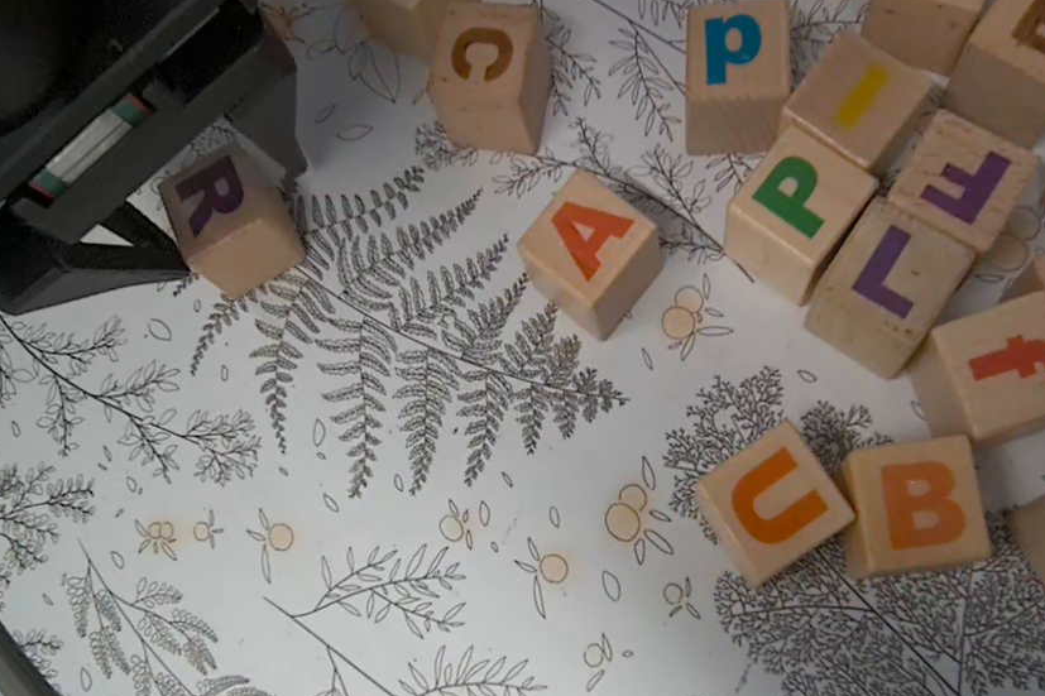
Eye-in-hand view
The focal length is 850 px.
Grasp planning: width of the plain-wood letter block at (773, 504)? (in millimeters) Around 31 mm.
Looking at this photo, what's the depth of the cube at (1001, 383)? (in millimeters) Around 213 mm.
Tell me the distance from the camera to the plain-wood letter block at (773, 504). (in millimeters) Around 218 mm.
